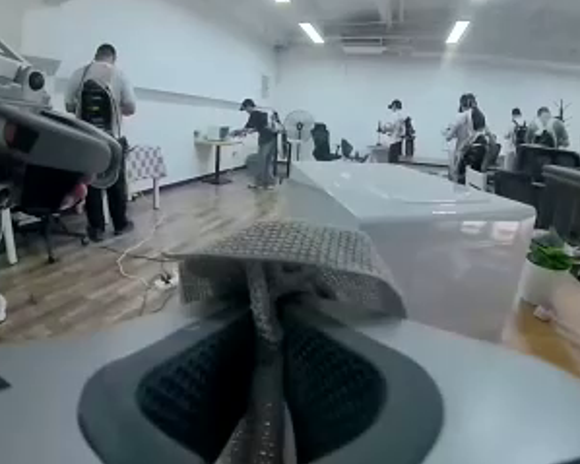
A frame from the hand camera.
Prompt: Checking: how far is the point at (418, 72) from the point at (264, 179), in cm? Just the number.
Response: 368.1

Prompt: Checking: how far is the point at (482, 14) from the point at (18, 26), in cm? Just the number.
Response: 715.1

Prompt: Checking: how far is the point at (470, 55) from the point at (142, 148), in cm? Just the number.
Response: 596.1

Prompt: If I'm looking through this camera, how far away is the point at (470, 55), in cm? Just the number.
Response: 447.0

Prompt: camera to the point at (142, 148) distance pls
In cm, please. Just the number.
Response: 310.6

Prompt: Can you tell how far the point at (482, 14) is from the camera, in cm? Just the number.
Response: 406.8

